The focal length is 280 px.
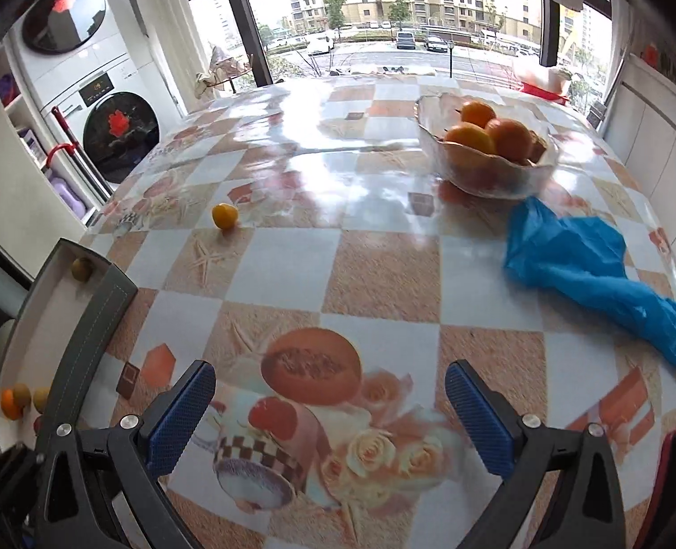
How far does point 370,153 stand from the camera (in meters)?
0.236

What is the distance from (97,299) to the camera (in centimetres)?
14.5

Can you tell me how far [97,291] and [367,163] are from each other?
0.245 metres

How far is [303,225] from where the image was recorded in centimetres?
19.4

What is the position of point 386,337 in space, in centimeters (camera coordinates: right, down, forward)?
(2.5, 3.3, 13.8)

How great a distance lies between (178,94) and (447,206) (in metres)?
1.978

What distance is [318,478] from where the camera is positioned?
0.102 metres

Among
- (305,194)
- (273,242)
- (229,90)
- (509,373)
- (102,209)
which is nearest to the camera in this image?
(509,373)

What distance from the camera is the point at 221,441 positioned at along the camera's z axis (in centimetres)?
11.5

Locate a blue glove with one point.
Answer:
(581, 266)

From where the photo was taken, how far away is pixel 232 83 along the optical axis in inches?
45.78

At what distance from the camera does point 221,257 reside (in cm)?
18.8

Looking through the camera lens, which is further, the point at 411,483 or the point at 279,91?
the point at 279,91

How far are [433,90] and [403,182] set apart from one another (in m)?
0.250

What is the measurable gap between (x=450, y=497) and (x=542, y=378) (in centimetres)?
7.7

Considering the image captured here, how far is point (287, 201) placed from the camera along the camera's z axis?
21.2 centimetres

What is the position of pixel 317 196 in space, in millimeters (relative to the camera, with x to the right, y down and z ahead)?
(-15, -62, 209)

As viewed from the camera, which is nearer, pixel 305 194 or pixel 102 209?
pixel 305 194
